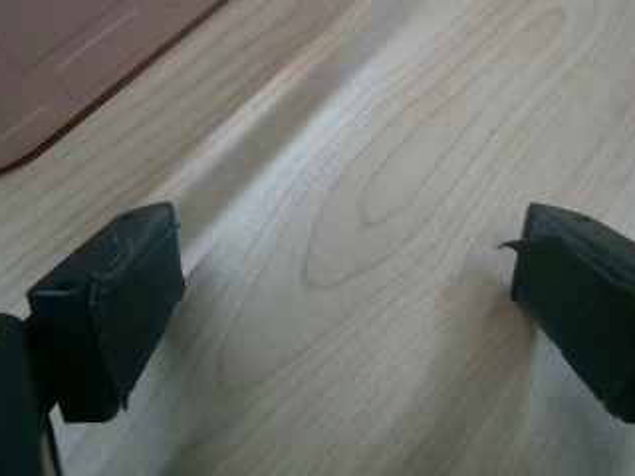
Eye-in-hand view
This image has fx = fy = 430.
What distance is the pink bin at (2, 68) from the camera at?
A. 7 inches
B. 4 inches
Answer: B. 4 inches
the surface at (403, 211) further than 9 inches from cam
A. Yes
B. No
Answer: B. No
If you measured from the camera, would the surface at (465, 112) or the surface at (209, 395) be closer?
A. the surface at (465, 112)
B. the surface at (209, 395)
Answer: B. the surface at (209, 395)
